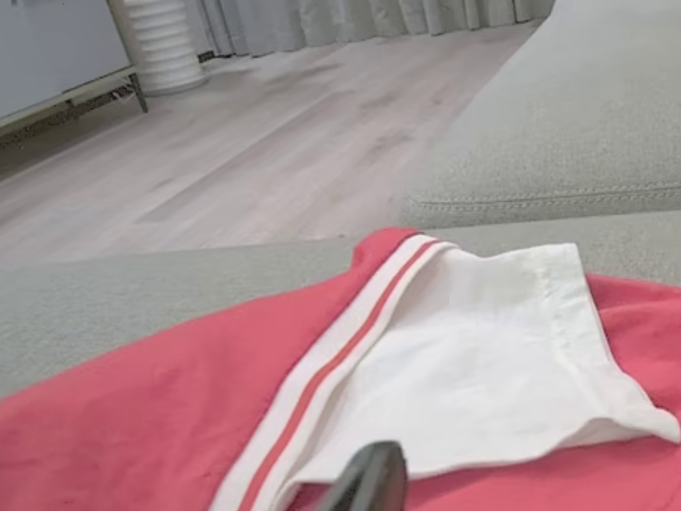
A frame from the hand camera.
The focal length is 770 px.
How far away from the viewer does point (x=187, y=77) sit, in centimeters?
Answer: The depth is 353.8 centimeters.
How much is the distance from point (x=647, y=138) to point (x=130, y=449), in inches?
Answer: Close to 19.1 inches.
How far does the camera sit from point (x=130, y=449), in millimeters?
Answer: Its depth is about 234 millimeters.
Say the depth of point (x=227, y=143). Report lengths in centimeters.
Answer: I'd estimate 252.0 centimeters.
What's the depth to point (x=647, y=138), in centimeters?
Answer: Maybe 59.0 centimeters.
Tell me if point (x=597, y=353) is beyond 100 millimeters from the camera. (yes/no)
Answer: Yes
